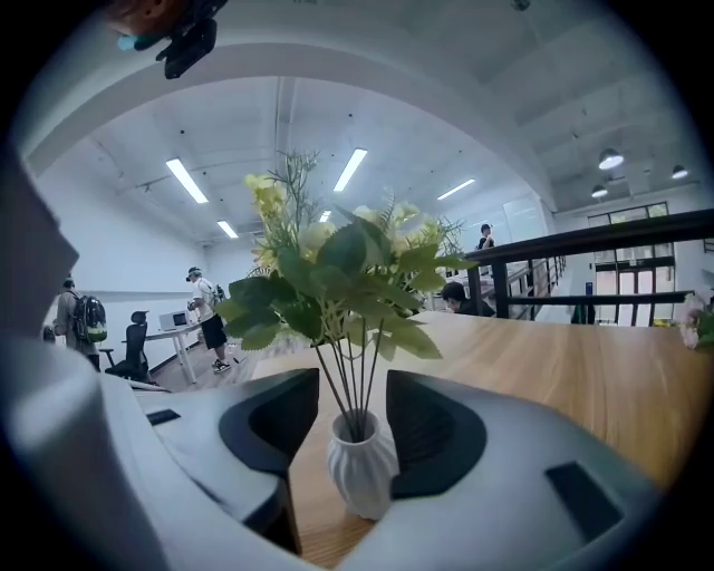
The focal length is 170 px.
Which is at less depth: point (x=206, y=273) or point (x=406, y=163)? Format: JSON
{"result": "point (x=406, y=163)"}

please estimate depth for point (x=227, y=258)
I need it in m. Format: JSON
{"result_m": 4.56}

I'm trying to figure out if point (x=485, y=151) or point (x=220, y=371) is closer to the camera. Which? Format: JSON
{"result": "point (x=220, y=371)"}

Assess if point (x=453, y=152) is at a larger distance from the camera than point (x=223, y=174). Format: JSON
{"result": true}

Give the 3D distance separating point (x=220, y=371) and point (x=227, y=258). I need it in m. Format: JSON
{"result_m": 3.97}

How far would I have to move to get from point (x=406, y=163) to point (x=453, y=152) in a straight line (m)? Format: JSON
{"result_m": 1.13}

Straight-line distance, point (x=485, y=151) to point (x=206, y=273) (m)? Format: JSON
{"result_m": 8.40}

